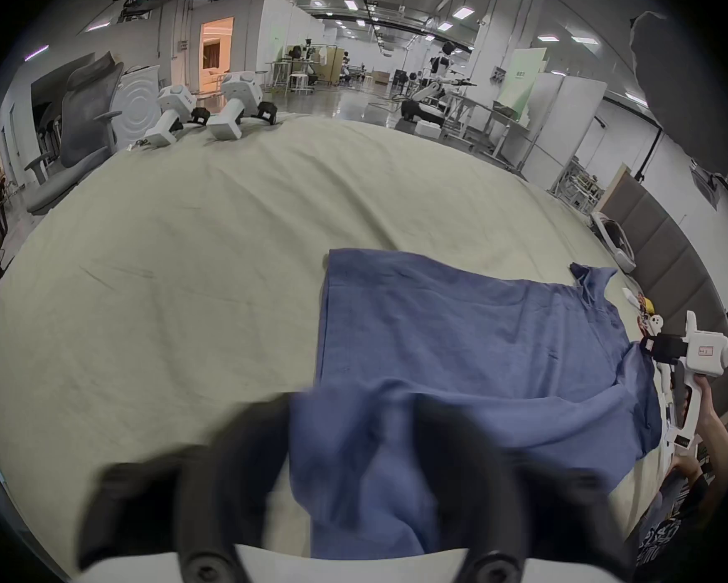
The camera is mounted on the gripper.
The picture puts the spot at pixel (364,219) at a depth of 11.6 in.
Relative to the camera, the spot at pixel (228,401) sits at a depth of 5.4 in.
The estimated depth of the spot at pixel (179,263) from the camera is 7.8 in.
